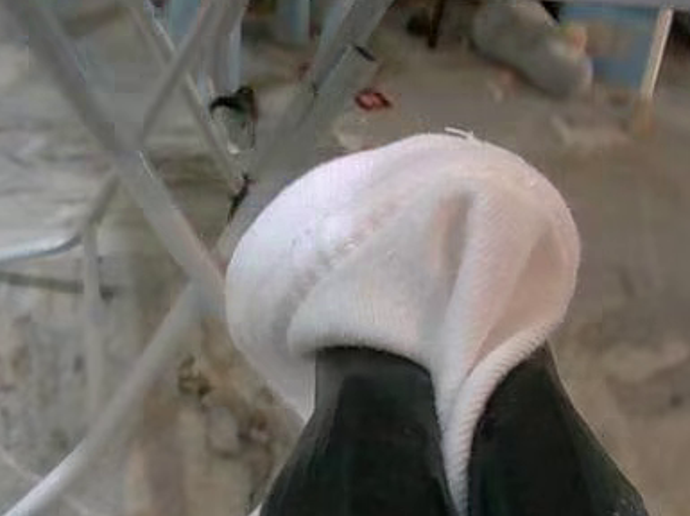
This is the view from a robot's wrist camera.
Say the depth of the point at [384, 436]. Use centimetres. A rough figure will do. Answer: Maybe 6 centimetres.
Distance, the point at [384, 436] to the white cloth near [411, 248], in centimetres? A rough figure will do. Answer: My estimate is 2 centimetres.
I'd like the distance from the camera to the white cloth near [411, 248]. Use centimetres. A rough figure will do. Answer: About 8 centimetres.
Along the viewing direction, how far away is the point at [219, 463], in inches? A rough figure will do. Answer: Its depth is about 35 inches.
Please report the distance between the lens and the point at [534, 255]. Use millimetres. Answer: It's roughly 76 millimetres from the lens.
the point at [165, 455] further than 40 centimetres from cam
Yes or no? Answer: yes
